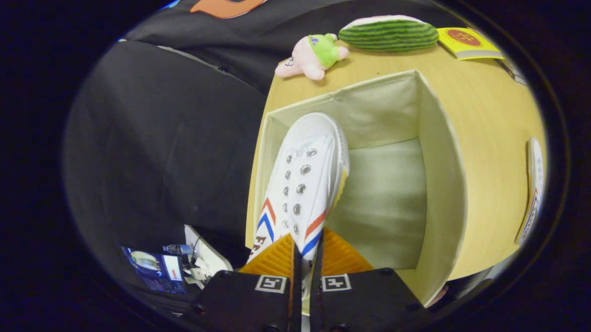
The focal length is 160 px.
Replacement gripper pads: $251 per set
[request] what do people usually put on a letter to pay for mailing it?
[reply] A postage stamp
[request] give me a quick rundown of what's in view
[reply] A gripper is holding a white sneaker with red and blue stripes over an open pale fabric bin on a light wood table. Behind the bin are a pink and green plush toy, a green striped item that looks like a watermelon slice, and something yellow. Dark fabric fills the left side, with some small items at the lower left.
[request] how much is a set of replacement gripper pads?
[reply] $251
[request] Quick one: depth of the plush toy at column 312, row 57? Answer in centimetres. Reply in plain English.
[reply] The plush toy at column 312, row 57 sits about 35.0 cm away.
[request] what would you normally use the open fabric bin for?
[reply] It's for storing and organizing household items like clothes or toys.
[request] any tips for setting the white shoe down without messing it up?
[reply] Lower it gently sole-down and release slowly so it doesn't tip or scuff.
